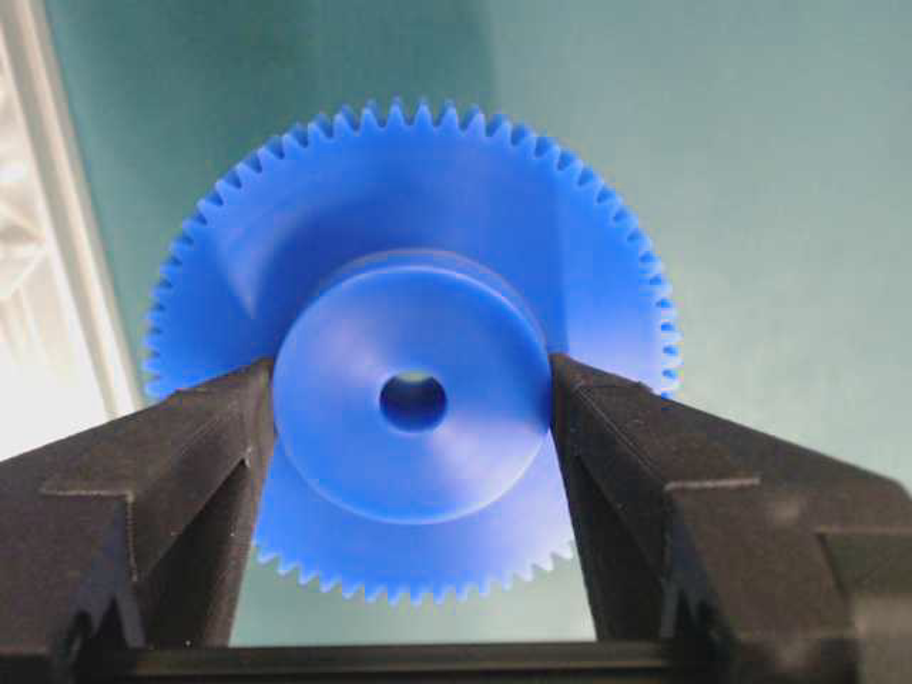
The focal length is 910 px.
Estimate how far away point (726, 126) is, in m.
0.241
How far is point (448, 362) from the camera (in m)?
0.153
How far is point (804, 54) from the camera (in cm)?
23.4
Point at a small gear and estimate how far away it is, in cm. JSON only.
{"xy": [411, 401], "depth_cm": 16.5}
